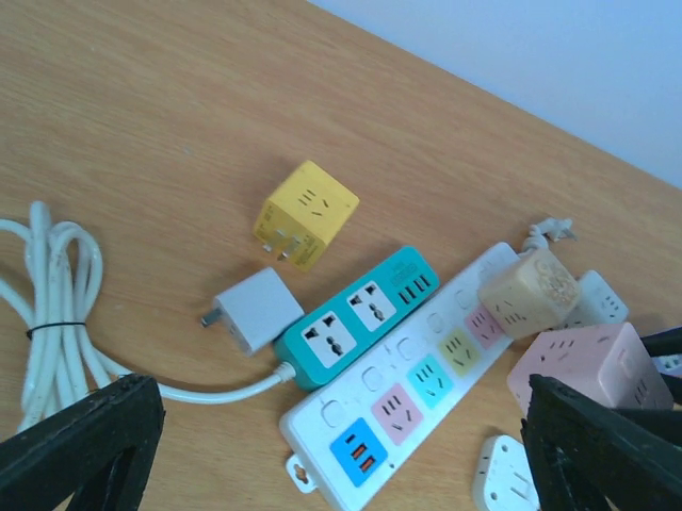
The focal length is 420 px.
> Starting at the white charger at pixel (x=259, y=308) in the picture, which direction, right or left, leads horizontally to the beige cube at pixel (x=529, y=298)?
right
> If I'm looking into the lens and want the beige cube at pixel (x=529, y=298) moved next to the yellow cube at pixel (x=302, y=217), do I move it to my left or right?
right
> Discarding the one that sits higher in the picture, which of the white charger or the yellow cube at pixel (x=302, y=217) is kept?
the white charger
